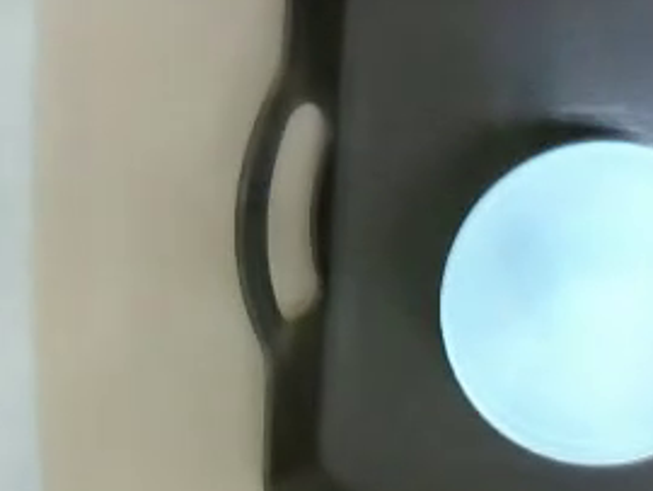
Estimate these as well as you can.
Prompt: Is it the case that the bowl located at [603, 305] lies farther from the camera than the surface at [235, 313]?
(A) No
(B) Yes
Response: A

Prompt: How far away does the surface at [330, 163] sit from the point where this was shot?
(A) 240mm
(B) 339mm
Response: B

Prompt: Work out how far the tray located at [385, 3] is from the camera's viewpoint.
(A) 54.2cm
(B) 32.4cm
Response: B

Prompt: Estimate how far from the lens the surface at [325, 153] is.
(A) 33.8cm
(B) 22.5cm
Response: A

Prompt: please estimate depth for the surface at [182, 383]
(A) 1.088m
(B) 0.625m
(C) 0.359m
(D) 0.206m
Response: C

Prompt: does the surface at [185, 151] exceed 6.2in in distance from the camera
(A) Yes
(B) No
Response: A

